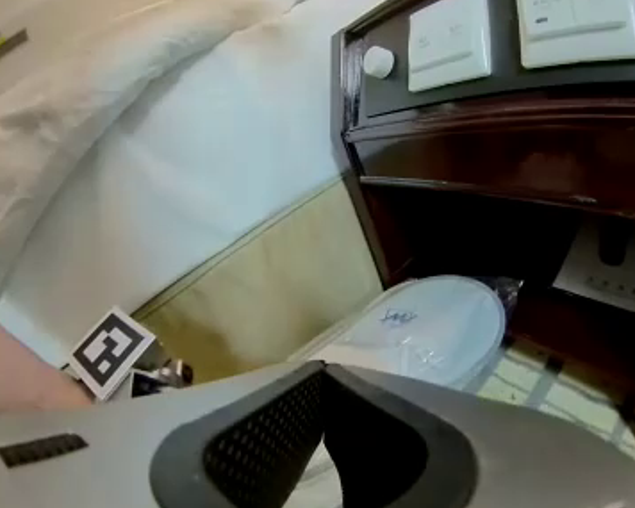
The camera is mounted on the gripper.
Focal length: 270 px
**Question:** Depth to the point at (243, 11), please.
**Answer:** 29.5cm

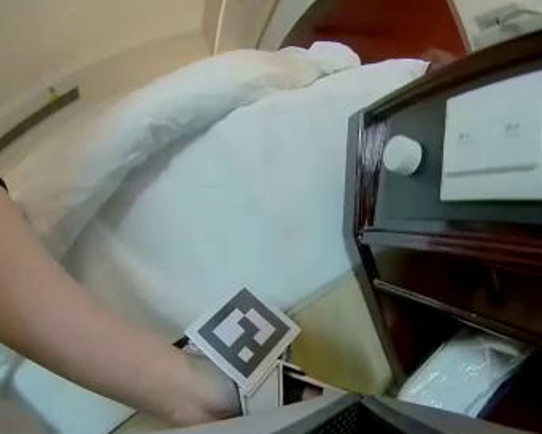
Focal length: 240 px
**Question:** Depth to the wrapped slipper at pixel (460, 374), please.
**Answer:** 18.3cm

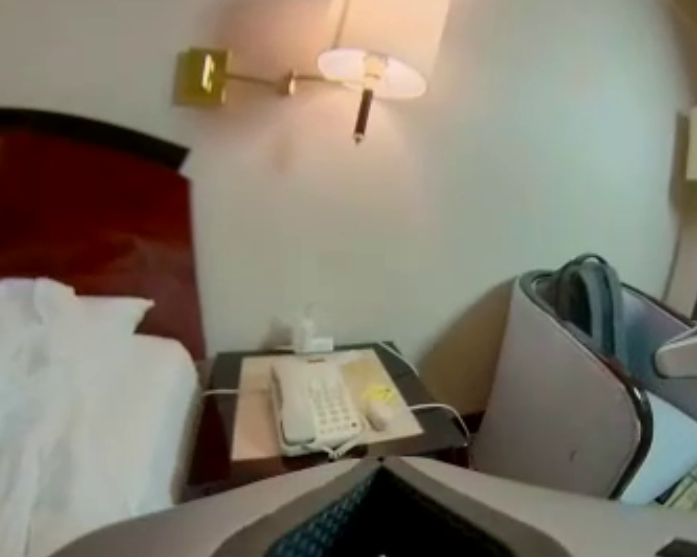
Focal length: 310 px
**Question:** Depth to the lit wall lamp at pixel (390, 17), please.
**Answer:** 50.8cm

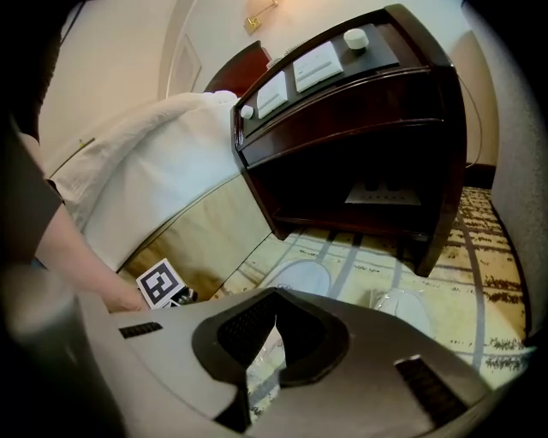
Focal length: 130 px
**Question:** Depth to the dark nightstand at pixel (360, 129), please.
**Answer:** 14.6cm

